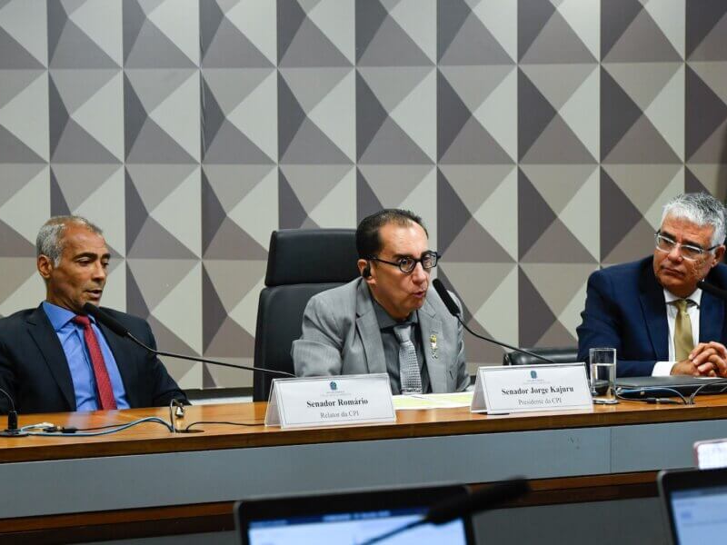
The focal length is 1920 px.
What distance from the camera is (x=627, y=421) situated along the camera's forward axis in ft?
13.3

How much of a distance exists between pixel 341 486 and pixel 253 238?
4653 mm

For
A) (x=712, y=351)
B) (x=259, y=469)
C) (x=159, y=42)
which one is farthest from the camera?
(x=159, y=42)

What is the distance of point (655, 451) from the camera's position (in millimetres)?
4070

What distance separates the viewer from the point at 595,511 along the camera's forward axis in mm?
3929

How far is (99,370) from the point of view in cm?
568

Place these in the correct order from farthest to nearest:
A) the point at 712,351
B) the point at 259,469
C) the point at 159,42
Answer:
the point at 159,42 > the point at 712,351 > the point at 259,469

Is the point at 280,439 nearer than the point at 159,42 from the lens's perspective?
Yes

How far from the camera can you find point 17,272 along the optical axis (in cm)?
808

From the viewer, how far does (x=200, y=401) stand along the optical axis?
831cm

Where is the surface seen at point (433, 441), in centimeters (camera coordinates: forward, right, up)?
(376, 14, -33)

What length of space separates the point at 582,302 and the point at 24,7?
2746mm

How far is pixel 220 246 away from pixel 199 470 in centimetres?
476

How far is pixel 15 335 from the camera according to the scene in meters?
5.50

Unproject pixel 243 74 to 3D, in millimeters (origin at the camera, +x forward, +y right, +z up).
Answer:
(8180, -512, 841)

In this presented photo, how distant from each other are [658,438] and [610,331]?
1.73 m

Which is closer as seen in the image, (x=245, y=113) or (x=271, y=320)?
(x=271, y=320)

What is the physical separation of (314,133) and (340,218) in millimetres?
384

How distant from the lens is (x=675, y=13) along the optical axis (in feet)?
27.7

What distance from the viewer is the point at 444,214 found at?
27.7 ft

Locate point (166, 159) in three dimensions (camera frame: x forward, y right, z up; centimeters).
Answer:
(811, -83, 48)

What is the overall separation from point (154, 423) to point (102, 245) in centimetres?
225
